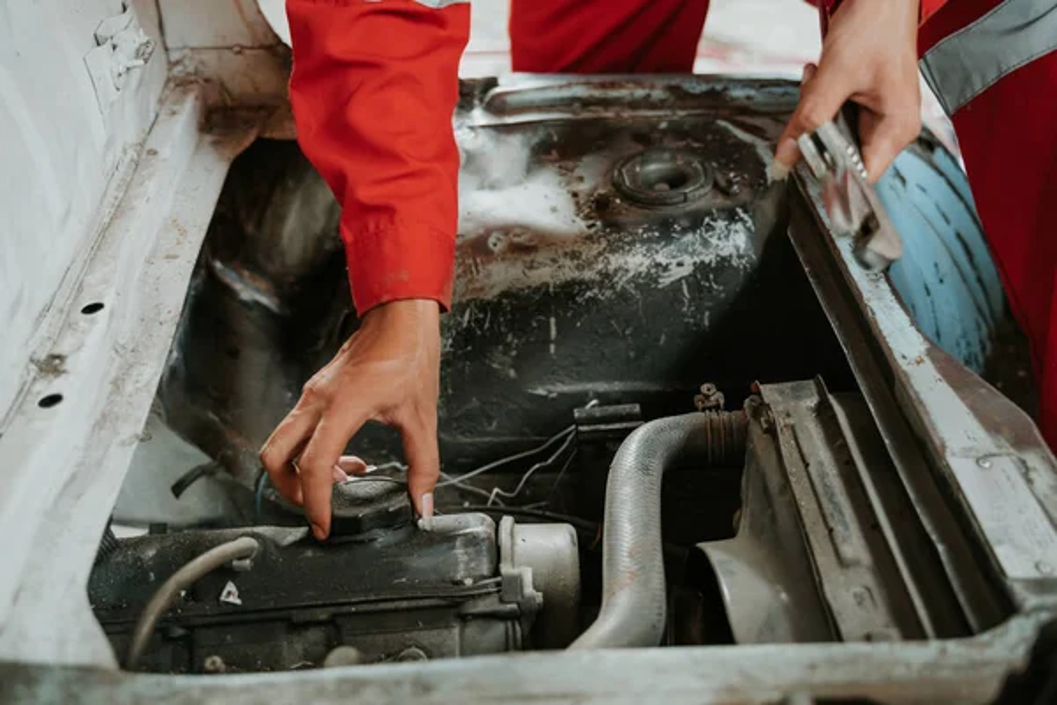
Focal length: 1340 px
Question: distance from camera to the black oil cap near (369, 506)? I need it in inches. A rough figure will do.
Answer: 43 in

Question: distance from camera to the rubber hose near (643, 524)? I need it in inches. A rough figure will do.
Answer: 43 in

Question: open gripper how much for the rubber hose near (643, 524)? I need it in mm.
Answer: 45 mm

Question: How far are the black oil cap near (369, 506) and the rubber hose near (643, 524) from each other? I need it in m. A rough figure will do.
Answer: 0.23 m

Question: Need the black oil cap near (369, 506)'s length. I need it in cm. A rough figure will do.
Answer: 7 cm

